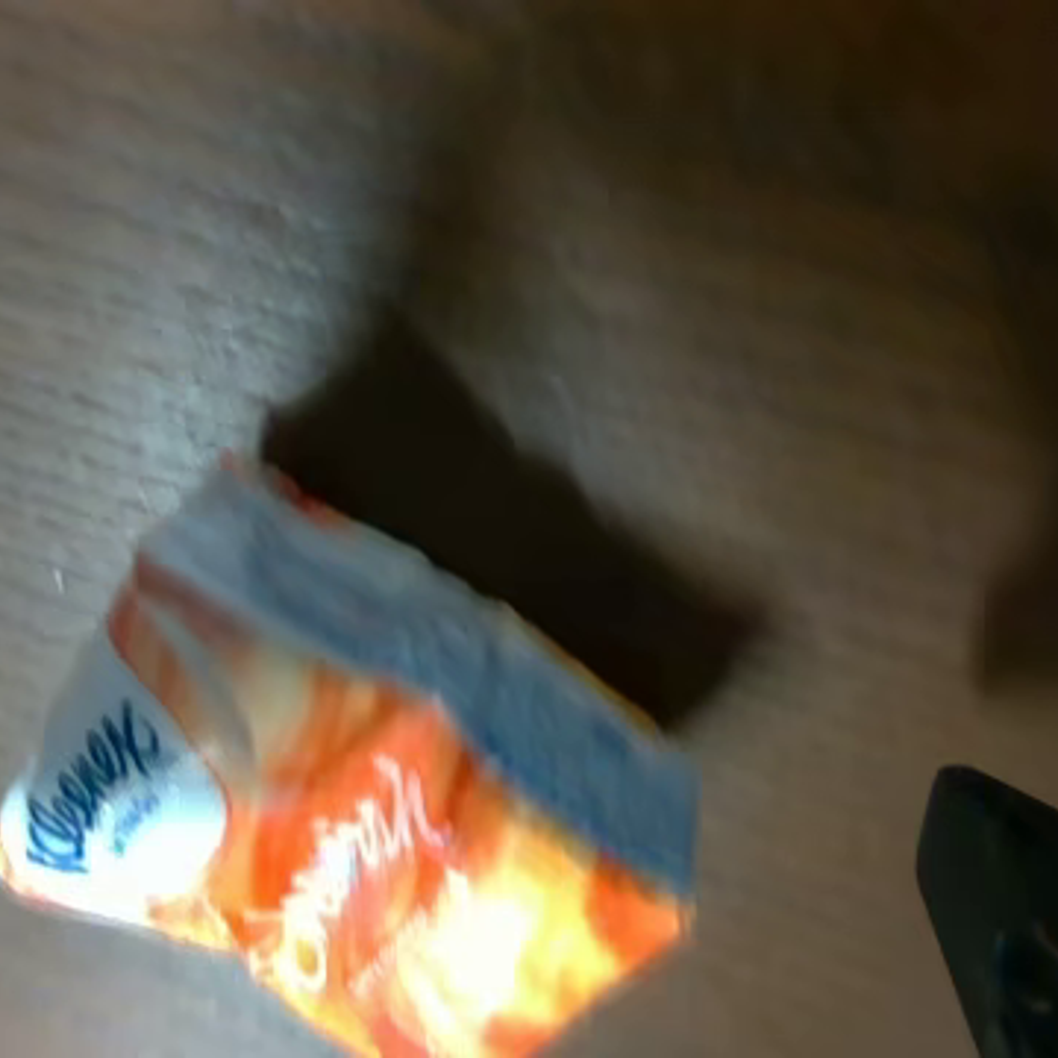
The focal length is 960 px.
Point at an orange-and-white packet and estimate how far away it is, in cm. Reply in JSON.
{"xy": [345, 792], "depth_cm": 9.6}
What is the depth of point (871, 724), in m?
0.114
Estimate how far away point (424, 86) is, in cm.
9.5
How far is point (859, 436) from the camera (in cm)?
10.0
